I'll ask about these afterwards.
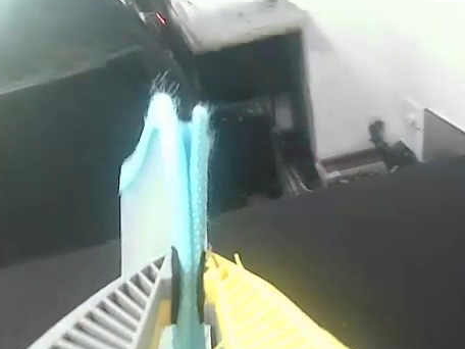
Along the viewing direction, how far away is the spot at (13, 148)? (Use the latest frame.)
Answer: Approximately 74 centimetres.
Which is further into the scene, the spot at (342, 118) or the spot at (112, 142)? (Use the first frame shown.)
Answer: The spot at (342, 118).
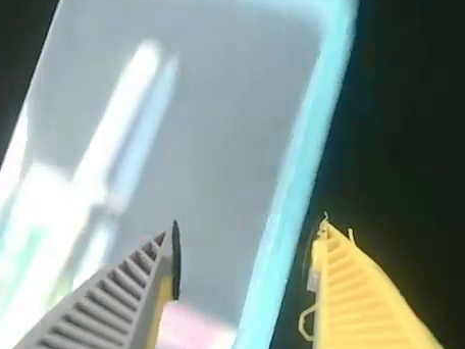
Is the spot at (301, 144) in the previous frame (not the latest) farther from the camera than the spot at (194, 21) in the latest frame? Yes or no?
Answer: Yes.
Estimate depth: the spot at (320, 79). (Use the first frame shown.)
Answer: Approximately 180 centimetres.
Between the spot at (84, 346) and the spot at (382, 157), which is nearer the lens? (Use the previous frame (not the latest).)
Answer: The spot at (84, 346).
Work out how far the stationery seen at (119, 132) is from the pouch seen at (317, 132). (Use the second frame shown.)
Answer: Approximately 10 centimetres.
